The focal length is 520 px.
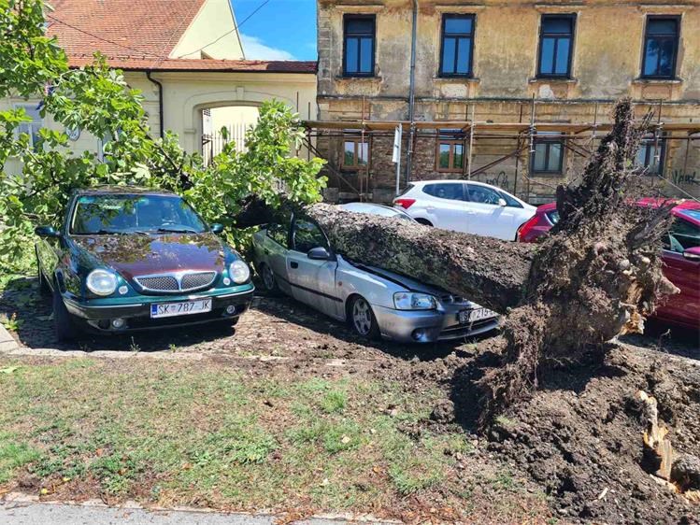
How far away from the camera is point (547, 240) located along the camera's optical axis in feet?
13.9

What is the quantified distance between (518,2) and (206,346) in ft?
55.5

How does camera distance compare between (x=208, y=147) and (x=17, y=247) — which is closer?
(x=17, y=247)

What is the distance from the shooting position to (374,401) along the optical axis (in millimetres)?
4090

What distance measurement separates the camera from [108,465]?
318cm

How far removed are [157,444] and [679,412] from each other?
12.6 ft

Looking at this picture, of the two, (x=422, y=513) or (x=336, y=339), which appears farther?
(x=336, y=339)

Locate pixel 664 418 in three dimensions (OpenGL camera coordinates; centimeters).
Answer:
(236, -117, -393)

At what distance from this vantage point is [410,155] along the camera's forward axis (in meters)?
18.4

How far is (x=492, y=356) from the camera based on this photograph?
442cm

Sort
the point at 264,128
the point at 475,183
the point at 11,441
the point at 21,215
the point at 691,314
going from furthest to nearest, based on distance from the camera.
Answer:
the point at 475,183 → the point at 264,128 → the point at 21,215 → the point at 691,314 → the point at 11,441

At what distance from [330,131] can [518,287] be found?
49.1 ft

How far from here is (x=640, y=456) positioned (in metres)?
3.43

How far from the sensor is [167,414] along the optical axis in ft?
12.4

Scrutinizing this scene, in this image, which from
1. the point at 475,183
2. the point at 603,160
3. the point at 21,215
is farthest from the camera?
the point at 475,183

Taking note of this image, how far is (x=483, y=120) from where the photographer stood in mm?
18410

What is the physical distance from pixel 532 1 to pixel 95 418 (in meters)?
18.7

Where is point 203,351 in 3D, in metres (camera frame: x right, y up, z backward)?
(-1.52, -0.92, -5.42)

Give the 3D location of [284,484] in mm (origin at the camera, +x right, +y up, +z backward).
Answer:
(-385, -1306, -3082)

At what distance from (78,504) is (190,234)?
13.5ft

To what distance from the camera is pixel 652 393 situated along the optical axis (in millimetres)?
4092

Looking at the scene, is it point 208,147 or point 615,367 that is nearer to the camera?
point 615,367

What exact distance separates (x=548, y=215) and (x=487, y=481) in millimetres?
6643
